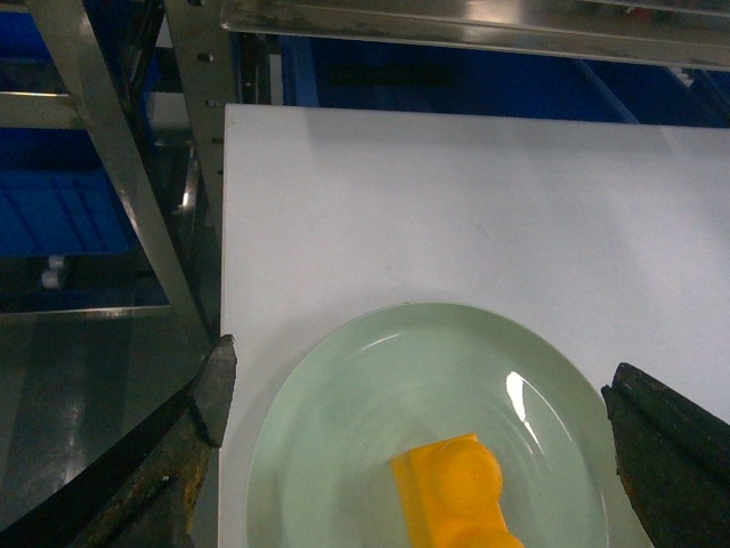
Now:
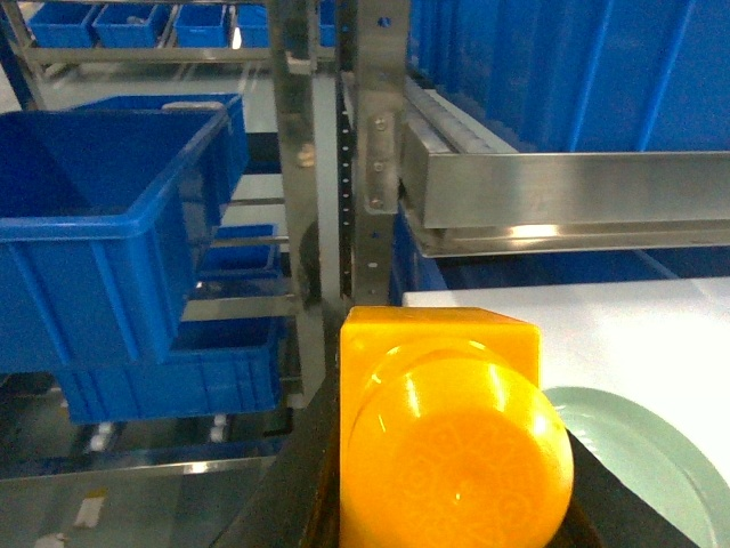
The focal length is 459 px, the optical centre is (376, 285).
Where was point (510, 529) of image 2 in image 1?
moved
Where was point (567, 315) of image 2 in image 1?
[476, 163]
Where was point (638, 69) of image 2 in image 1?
out of view
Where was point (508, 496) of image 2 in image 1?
moved
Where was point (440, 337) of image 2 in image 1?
moved
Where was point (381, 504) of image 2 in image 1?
moved
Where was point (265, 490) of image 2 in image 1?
on the gripper
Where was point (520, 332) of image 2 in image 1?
moved
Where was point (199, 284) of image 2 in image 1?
out of view
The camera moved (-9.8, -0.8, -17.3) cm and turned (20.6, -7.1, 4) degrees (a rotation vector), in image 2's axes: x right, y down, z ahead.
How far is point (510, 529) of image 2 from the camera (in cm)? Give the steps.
Match in image 1: it moved, so can't triangulate
Depth ≈ 6.2 cm
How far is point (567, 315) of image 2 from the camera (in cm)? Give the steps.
Match in image 1: (476, 163)
Lens distortion: small
Without the rotation = (476, 163) rotated by (-20.6, 7.1, -4) degrees = (531, 321)
Parallax in x = 531 − 567 = -36 px
Pixels from centre = 531 − 376 = 155 px
Depth = (focal length × move right − pixels from centre × move ahead) / parallax = (459 × (-9.8) − 155 × (-17.3)) / (-36) = (-4498.2 − (-2681.5)) / (-36) = -1816.7 / (-36) = 50.5 cm
